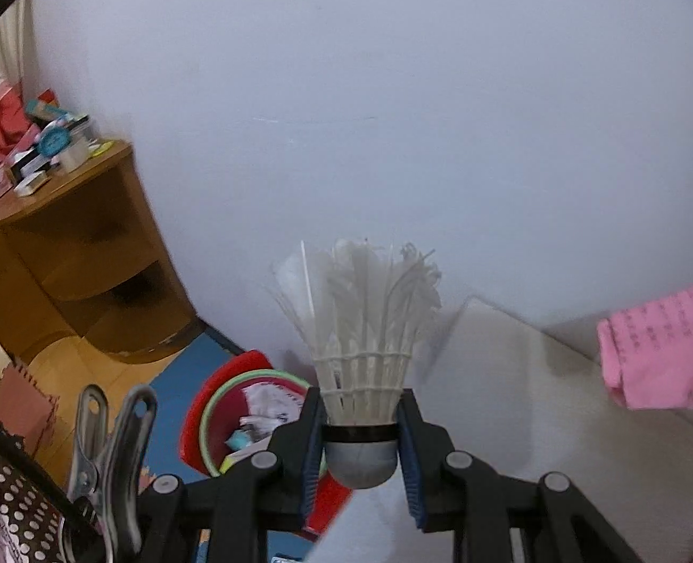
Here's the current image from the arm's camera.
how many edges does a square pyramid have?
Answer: eight edges
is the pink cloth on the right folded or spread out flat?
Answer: it's folded up.
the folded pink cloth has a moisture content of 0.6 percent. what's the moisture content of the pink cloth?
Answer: the pink cloth's moisture content is 0.6 percent.
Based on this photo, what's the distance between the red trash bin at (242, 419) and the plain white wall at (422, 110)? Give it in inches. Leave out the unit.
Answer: 23.4
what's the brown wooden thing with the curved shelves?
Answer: it's a corner cabinet with rounded open shelves.
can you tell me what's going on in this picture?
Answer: a black gripper is holding a worn white shuttlecock in a room with a pale wall, a bin with a green rim, a wooden cabinet and a folded pink cloth.
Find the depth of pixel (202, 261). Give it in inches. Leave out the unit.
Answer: 28.4
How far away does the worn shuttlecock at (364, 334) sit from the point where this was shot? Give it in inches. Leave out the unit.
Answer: 4.2
